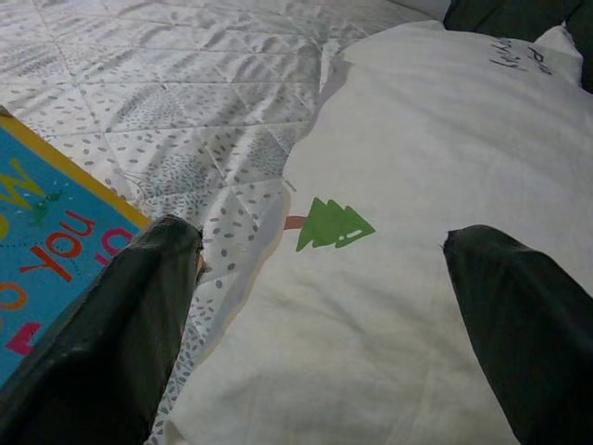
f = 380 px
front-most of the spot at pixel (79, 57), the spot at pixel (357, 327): the spot at pixel (357, 327)
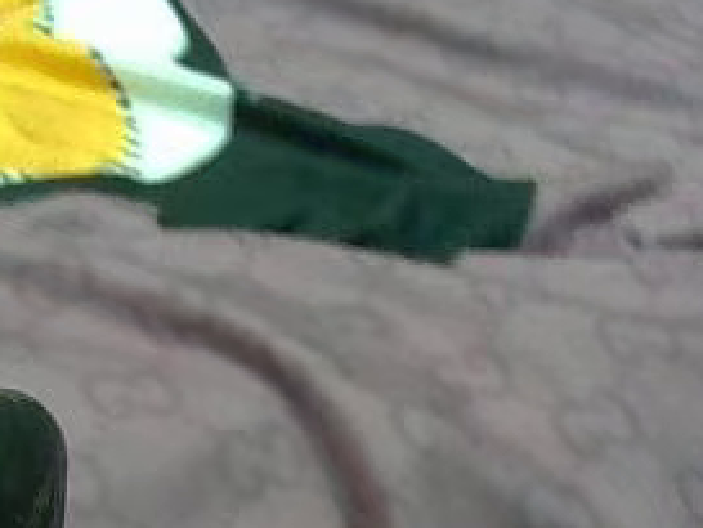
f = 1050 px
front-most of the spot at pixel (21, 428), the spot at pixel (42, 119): the spot at pixel (21, 428)
